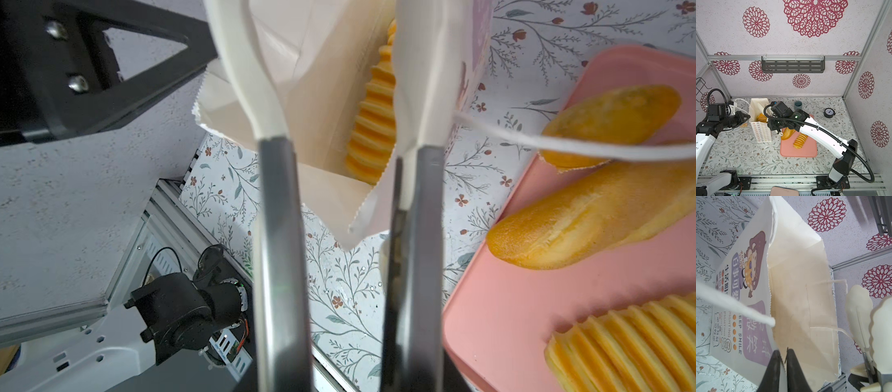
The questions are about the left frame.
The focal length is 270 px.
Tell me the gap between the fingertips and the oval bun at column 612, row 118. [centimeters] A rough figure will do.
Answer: 30 centimeters
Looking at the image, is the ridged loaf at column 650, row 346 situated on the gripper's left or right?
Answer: right
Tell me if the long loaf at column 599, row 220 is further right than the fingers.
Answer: yep
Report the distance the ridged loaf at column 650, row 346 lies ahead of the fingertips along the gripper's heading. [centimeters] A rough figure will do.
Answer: 8 centimeters
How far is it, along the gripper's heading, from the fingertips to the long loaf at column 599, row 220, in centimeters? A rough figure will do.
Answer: 13 centimeters
